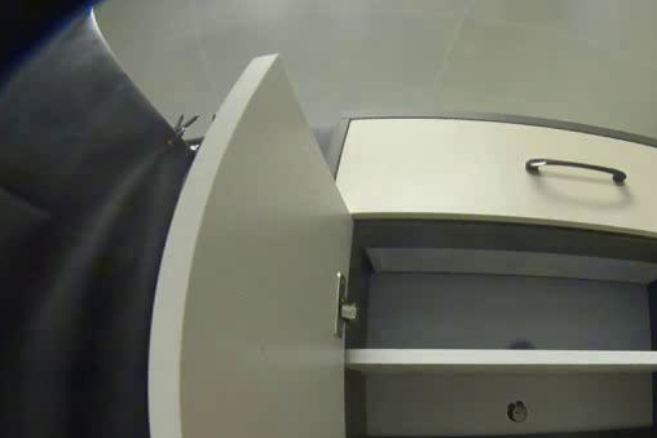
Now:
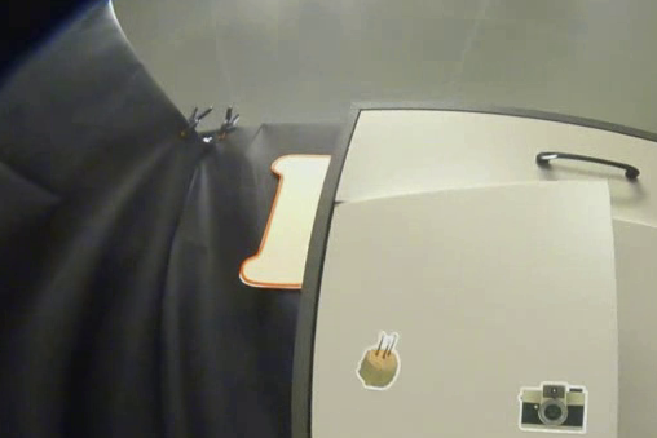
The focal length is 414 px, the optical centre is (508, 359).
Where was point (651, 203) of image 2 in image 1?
[637, 206]
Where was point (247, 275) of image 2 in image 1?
hidden
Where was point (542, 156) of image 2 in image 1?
[532, 163]
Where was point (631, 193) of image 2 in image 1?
[619, 197]
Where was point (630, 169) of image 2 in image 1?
[617, 173]
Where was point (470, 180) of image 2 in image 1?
[461, 189]
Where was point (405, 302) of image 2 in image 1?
moved
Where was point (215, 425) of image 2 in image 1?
hidden
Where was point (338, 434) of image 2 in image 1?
moved
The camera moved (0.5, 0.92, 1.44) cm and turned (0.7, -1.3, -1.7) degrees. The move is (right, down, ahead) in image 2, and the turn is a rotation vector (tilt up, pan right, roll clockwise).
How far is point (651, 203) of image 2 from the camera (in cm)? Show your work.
Match in image 1: (637, 206)
Lens distortion: too large to triangulate
Depth ≈ 41.4 cm
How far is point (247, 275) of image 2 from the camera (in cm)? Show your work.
Match in image 1: hidden, so can't triangulate
Depth ≈ 64.4 cm
